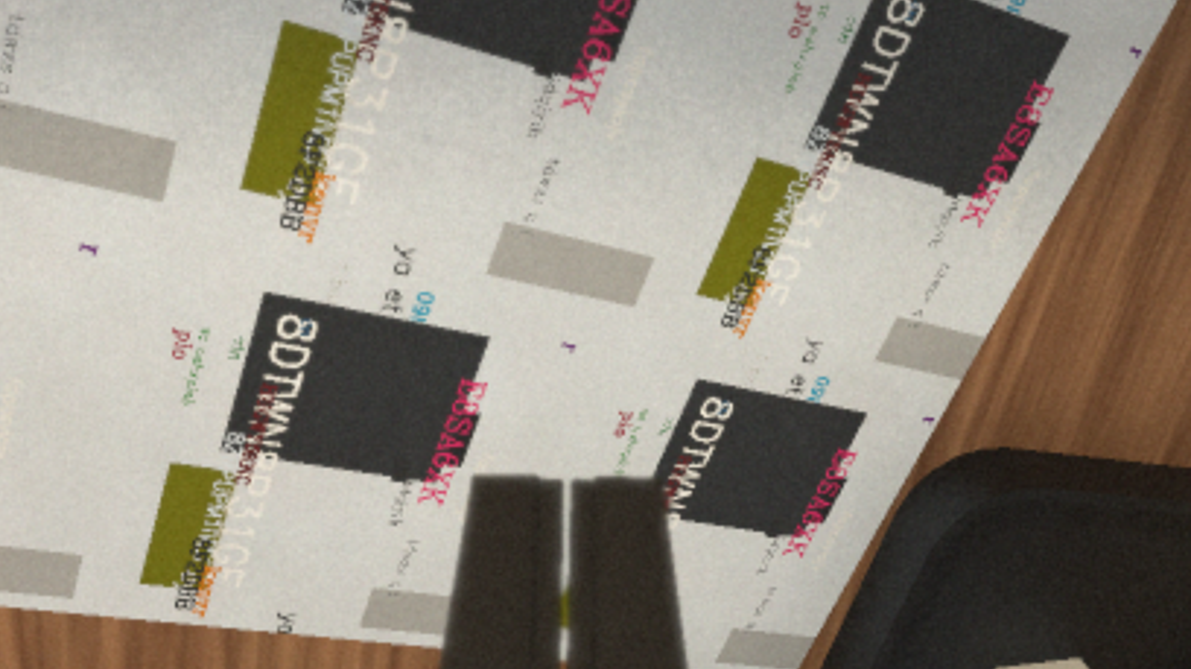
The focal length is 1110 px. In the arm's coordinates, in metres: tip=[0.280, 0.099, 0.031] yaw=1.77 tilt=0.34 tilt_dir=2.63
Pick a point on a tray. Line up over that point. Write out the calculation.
Tray: at (1023, 600)
Spot straight below the gripper: (427, 107)
Offset right in the picture: about 0.166 m
Offset up in the picture: about -0.161 m
Picture right, in the arm's axes = (cos(yaw), sin(yaw)) = (cos(1.77), sin(1.77)) = (-0.198, 0.980)
Picture up, in the arm's axes = (-sin(yaw), cos(yaw)) = (-0.980, -0.198)
Move = offset right * picture right + offset up * picture up = 0.166 * (-0.198, 0.980) + (-0.161) * (-0.980, -0.198) = (0.125, 0.195) m
New position = tip + move = (0.280, 0.099) + (0.125, 0.195) = (0.405, 0.294) m
Distance to move = sqrt(0.125^2 + 0.195^2) = 0.232 m
Already lined up (within 0.02 m)? 0.232 >= 0.02, so no
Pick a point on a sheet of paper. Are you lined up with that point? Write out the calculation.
Sheet of paper: at (290, 121)
Spot straight below the gripper: (427, 107)
Offset right in the picture: about -0.027 m
Offset up in the picture: about -0.002 m
Picture right, in the arm's axes = (cos(yaw), sin(yaw)) = (cos(1.77), sin(1.77)) = (-0.198, 0.980)
Picture up, in the arm's axes = (-sin(yaw), cos(yaw)) = (-0.980, -0.198)
Move = offset right * picture right + offset up * picture up = -0.027 * (-0.198, 0.980) + (-0.002) * (-0.980, -0.198) = (0.007, -0.026) m
New position = tip + move = (0.280, 0.099) + (0.007, -0.026) = (0.287, 0.073) m
Distance to move = sqrt(0.007^2 + (-0.026)^2) = 0.027 m
Lined up (within 0.02 m)? 0.027 >= 0.02, so no
